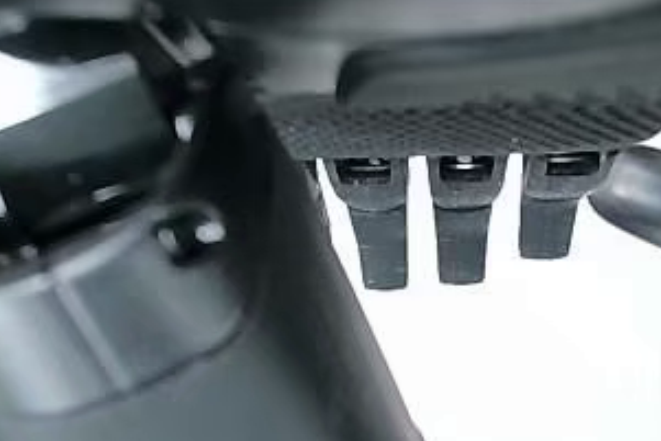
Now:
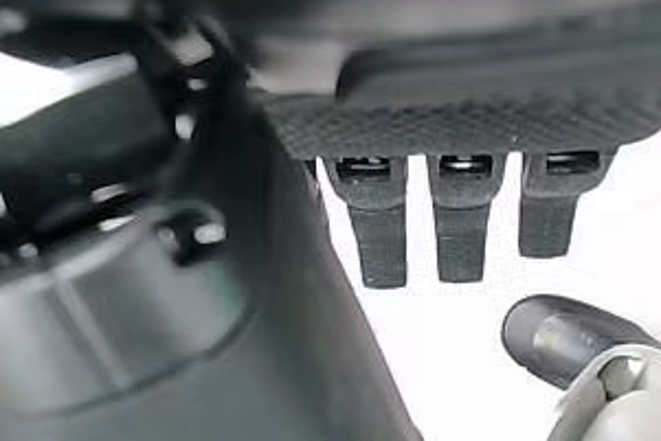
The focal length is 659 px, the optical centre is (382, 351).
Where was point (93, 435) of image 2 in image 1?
on the gripper
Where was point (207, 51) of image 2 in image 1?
on the gripper
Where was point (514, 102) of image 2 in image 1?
on the gripper
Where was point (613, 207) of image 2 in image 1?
out of view
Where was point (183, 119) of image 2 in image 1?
on the gripper
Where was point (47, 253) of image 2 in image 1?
on the gripper
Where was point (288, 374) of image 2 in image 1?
on the gripper
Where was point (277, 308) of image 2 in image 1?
on the gripper
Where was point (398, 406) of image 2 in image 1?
on the gripper
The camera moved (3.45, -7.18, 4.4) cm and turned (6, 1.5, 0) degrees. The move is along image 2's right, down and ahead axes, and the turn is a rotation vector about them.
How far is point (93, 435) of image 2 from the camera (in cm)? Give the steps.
Match in image 1: it moves with the camera, so can't triangulate
Depth by eye ~ 6.7 cm
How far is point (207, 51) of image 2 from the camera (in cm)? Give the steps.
Match in image 1: it moves with the camera, so can't triangulate
Depth by eye ~ 6.0 cm
